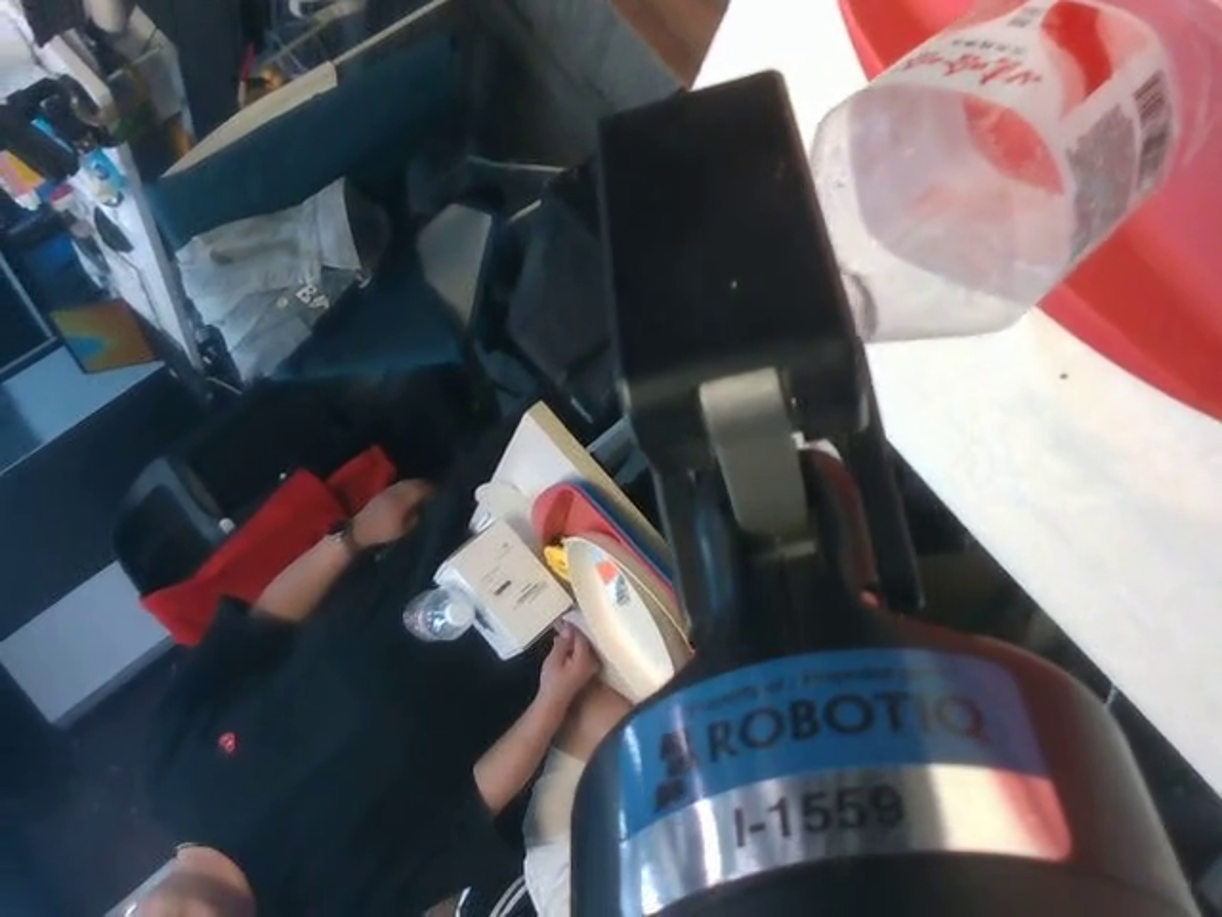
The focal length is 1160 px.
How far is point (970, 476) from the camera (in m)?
0.646
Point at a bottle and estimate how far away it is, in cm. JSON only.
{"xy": [986, 163], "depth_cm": 27.4}
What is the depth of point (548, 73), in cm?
222.2
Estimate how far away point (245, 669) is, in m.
1.821
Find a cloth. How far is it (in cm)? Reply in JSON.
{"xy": [298, 514], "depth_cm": 233.3}
